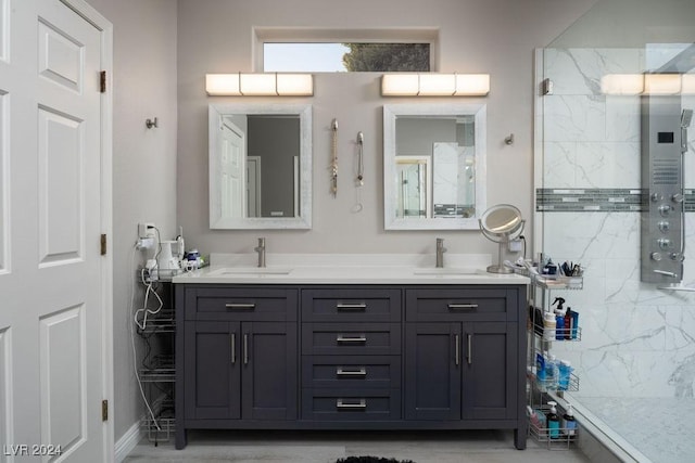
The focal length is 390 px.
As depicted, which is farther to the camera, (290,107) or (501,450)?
(290,107)

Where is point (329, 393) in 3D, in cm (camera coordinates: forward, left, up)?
(203, 9, -84)

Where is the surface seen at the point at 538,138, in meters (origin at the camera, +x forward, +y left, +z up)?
(2.55, -1.25, 0.61)

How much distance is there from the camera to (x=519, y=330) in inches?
80.1

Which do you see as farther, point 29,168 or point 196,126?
point 196,126

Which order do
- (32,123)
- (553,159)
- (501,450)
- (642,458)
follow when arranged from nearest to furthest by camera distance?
1. (32,123)
2. (642,458)
3. (501,450)
4. (553,159)

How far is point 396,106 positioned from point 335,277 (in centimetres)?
121

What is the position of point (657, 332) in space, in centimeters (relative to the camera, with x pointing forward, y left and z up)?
(207, -165, -54)

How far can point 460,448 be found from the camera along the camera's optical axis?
2.08m

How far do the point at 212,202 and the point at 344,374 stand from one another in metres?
1.38

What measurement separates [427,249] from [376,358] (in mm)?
854

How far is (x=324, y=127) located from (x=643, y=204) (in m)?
1.90

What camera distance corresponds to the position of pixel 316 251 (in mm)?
2576

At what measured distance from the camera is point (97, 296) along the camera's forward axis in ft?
5.80

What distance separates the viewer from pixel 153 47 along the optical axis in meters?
2.25

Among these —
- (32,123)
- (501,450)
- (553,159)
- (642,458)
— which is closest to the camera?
(32,123)

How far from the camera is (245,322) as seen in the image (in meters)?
2.01

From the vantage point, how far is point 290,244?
2.57 metres

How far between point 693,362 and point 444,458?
1.33 meters

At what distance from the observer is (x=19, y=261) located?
133 cm

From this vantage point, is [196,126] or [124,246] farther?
[196,126]

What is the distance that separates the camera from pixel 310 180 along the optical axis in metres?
2.54

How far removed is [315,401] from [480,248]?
4.62 feet
